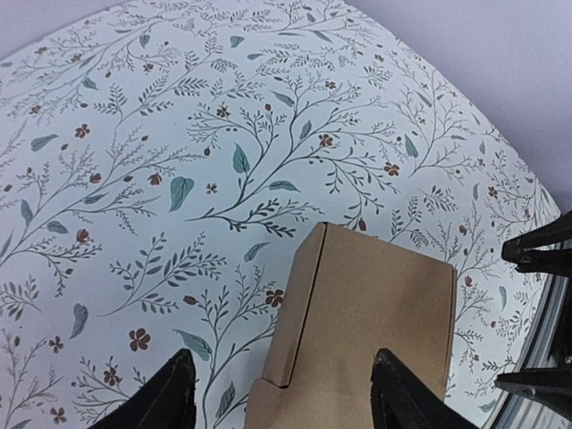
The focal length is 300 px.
**Question:** how much further back is the surface at (473, 203) compared to the surface at (105, 303)
**Answer:** 4.8 inches

**Question:** how much further back is the surface at (113, 206) compared to the surface at (389, 403)
**Answer:** 5.8 inches

**Question:** how much further back is the surface at (418, 81) compared to the surface at (102, 180)
**Answer:** 6.5 inches

